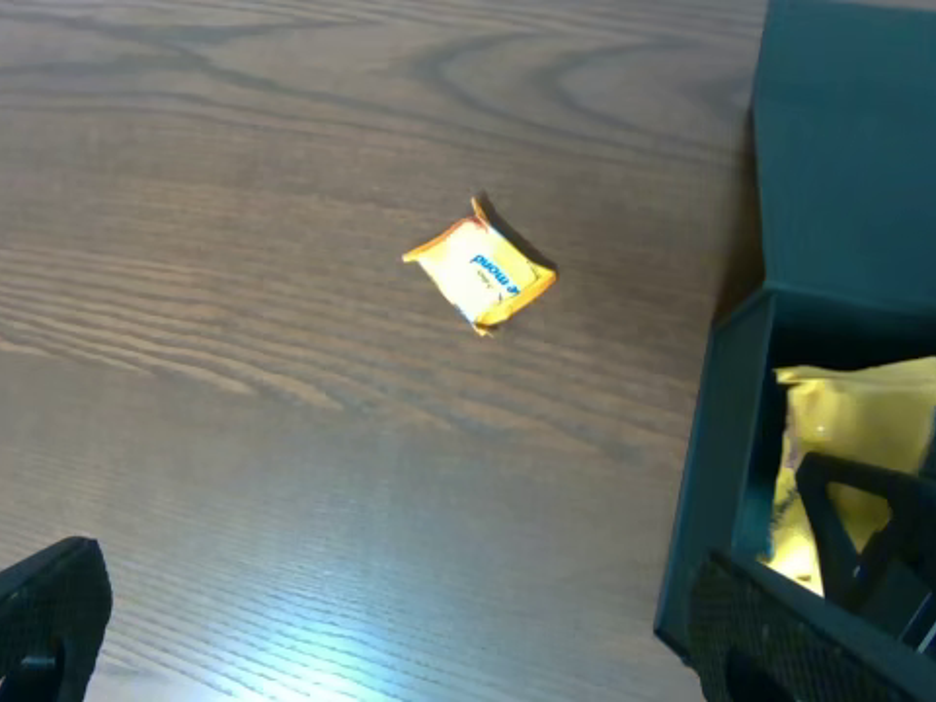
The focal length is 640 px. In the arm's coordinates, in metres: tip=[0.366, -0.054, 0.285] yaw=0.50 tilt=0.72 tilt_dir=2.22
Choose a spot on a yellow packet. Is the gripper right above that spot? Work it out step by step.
Yellow packet: pixel (490, 279)
Spot straight below the gripper: (454, 529)
Gap right in the picture ≈ 0.025 m
Gap up in the picture ≈ 0.145 m
Picture right, in the arm's axes = (cos(yaw), sin(yaw)) = (cos(0.50), sin(0.50)) = (0.878, 0.479)
Picture up, in the arm's axes = (-sin(yaw), cos(yaw)) = (-0.479, 0.878)
Move = gap right × picture right + gap up × picture up = 0.025 × (0.878, 0.479) + 0.145 × (-0.479, 0.878) = (-0.048, 0.139) m
Target = tip + move = (0.366, -0.054) + (-0.048, 0.139) = (0.318, 0.085) m
Distance to move = √((-0.048)² + 0.139²) = 0.147 m
Lined up (within 0.02 m)? 0.147 ≥ 0.02, so no
